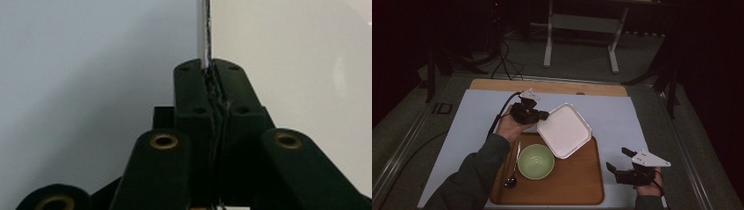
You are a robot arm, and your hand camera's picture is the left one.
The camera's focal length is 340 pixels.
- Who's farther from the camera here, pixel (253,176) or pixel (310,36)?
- Pixel (310,36).
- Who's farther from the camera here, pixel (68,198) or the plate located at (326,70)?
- The plate located at (326,70).
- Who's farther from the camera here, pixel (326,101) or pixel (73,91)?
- Pixel (73,91).
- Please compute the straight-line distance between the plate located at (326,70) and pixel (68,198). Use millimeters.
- About 153 mm.
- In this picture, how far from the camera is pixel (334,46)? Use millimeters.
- About 183 mm.
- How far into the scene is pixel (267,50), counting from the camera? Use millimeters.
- About 166 mm.
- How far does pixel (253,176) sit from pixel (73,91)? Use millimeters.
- About 221 mm.
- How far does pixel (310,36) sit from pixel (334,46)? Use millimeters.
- About 15 mm.
